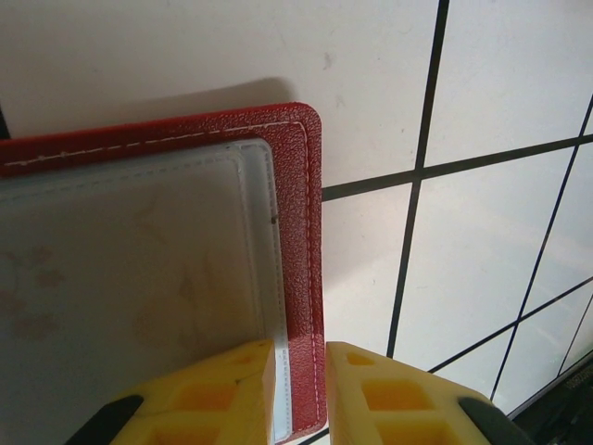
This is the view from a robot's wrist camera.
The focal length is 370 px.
the spot at pixel (101,121) distance from lens: 6.5 centimetres
the spot at pixel (300,416) camera range: 11.1 centimetres
far object the spot at pixel (135,234) vs the spot at pixel (581,240): the spot at pixel (581,240)
the spot at pixel (135,234) to the spot at pixel (400,269) straight line: 9.0 centimetres
distance from camera to the spot at pixel (233,372): 7.3 centimetres
